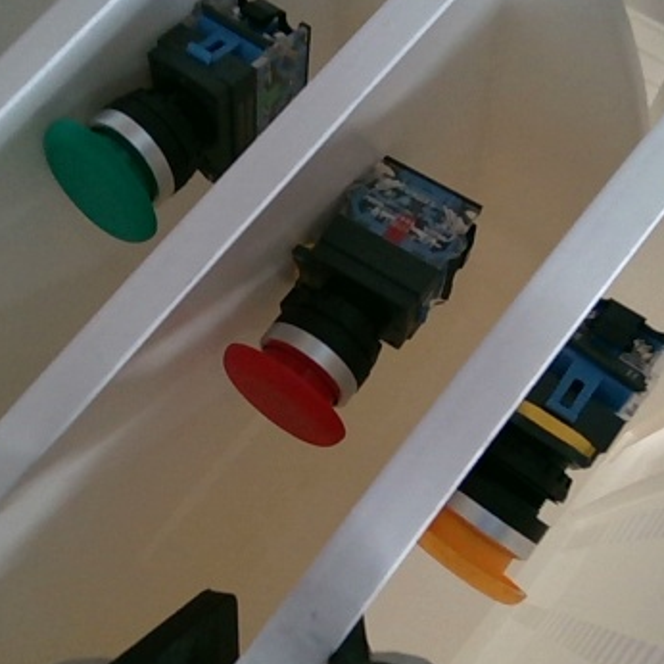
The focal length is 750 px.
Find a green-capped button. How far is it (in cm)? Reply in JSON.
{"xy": [98, 169], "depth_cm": 19.9}
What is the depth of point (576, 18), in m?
0.198
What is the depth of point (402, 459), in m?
0.127
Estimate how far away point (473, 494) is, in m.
0.186
